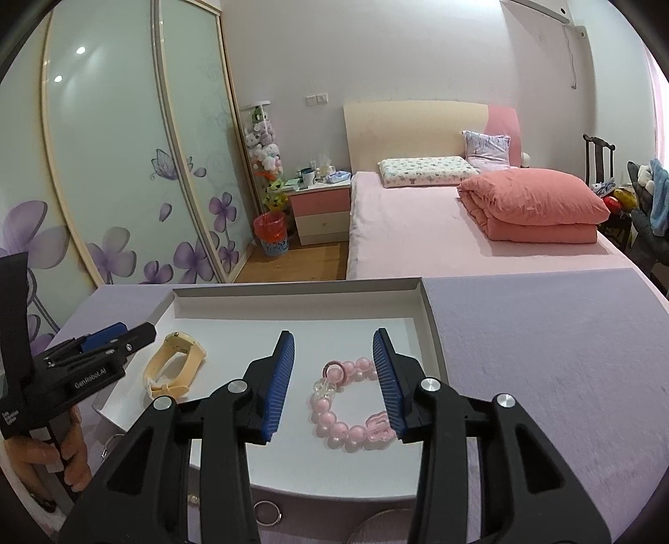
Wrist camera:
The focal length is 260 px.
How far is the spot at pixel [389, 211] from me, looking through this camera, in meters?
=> 1.261m
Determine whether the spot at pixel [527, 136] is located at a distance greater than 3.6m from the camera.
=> No
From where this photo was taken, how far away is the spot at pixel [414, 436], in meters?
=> 0.062m
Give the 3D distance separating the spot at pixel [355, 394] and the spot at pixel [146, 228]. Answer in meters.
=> 1.267m
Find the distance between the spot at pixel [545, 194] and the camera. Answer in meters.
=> 0.753m
